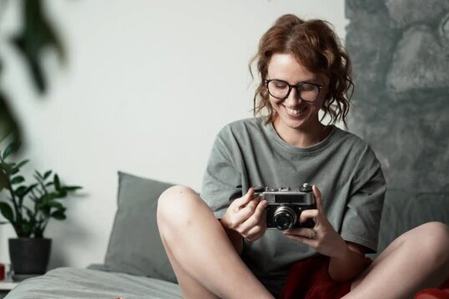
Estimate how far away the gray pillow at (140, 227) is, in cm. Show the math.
Endpoints: (141, 176), (141, 276)
Physical size: about 33.8 cm
Size in pixels = 276 - 176 = 100 px
Focal length: about 730 px
Depth = focal length * physical size / size in pixels = 730 * 33.8 / 100 = 246.7 cm
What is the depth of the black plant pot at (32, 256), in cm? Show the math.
Endpoints: (9, 253), (50, 253)
Physical size: about 15.1 cm
Size in pixels = 50 - 9 = 41 px
Depth = focal length * physical size / size in pixels = 730 * 15.1 / 41 = 268.9 cm
